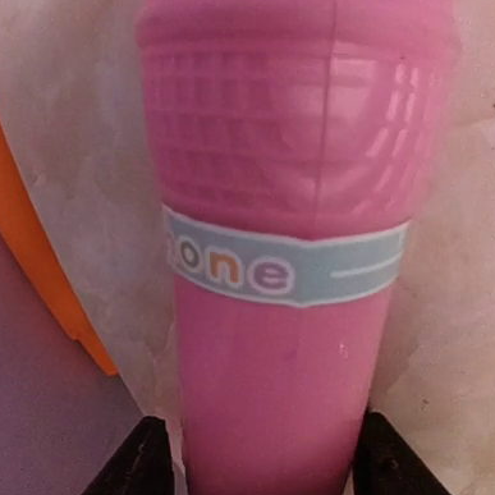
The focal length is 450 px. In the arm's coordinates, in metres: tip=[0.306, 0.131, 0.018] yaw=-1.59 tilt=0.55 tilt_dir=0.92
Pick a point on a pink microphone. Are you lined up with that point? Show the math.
Pink microphone: at (297, 31)
Going straight down, the gripper lands at: (262, 435)
Error right in the picture ≈ 0.018 m
Error up in the picture ≈ 0.078 m
Picture right, in the arm's axes = (cos(yaw), sin(yaw)) = (cos(-1.59), sin(-1.59)) = (-0.019, -1.000)
Picture up, in the arm's axes = (-sin(yaw), cos(yaw)) = (1.000, -0.019)
Move = error right × picture right + error up × picture up = 0.018 × (-0.019, -1.000) + 0.078 × (1.000, -0.019) = (0.078, -0.019) m
Goal = tip + move = (0.306, 0.131) + (0.078, -0.019) = (0.384, 0.112) m
Distance to move = √(0.078² + (-0.019)²) = 0.080 m
Lined up (within 0.02 m)? 0.080 ≥ 0.02, so no
